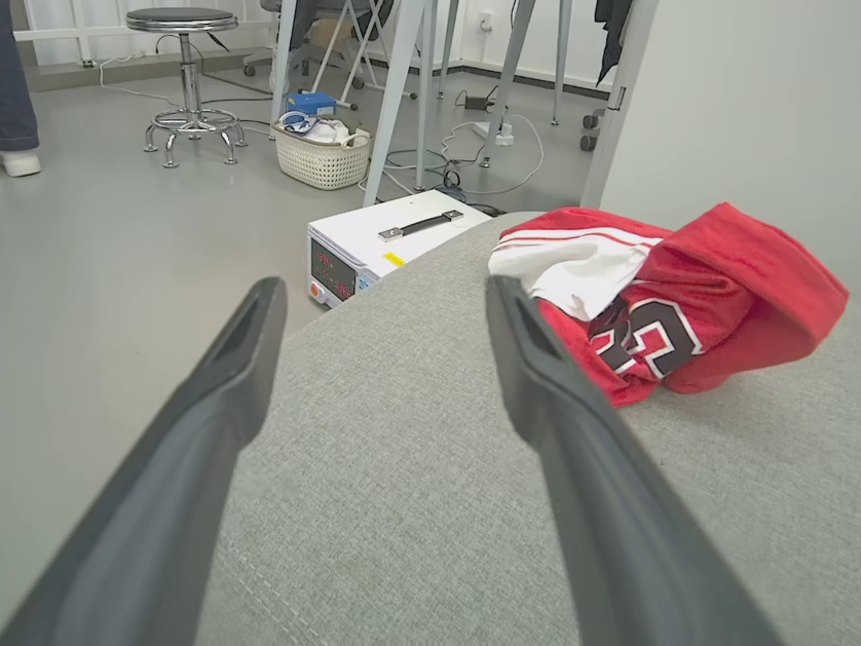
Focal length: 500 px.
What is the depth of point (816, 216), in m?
0.60
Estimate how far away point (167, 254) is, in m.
1.21
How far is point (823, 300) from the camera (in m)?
0.23
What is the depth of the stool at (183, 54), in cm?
151.9
